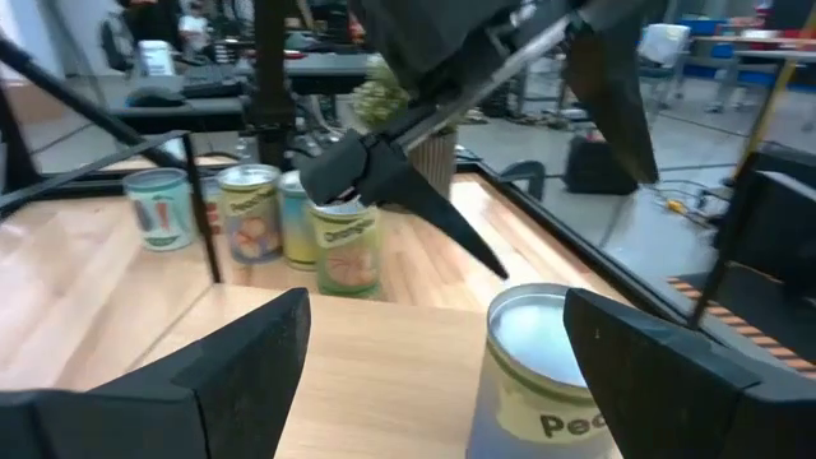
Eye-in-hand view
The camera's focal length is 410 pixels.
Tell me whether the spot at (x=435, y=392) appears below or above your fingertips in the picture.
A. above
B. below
B.
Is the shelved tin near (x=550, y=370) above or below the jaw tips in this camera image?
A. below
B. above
A.
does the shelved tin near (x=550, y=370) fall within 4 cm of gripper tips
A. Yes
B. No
B.
